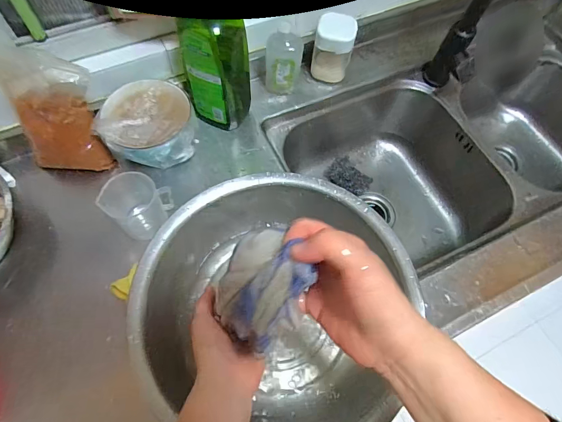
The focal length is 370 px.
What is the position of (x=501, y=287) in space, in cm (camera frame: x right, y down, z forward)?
(33.5, 11.6, 55.8)

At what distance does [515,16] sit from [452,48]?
0.869 ft

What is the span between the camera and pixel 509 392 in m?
0.24

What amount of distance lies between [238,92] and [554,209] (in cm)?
56.3

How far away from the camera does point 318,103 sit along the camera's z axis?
702 millimetres

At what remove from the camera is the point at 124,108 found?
0.58 m

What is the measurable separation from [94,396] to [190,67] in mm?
473

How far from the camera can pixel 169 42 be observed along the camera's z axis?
59.6 cm

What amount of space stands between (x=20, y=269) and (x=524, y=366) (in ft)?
4.73

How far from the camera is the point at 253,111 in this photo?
0.67m

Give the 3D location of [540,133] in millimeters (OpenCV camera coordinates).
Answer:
(605, -181, 854)

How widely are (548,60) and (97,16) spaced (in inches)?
35.06

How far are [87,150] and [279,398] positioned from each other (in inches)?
17.80

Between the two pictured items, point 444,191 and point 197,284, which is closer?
point 197,284

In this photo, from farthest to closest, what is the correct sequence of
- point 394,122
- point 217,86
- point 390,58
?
point 394,122 → point 390,58 → point 217,86

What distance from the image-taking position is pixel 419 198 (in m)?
0.83

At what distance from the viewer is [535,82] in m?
0.83

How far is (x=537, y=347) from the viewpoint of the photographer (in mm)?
1227

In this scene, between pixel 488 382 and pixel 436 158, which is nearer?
pixel 488 382

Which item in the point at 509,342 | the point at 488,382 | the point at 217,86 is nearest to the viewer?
the point at 488,382

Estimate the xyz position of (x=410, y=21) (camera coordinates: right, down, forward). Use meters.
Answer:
(0.257, -0.375, 0.727)

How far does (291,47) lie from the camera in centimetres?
61.5

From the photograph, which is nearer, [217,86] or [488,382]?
[488,382]
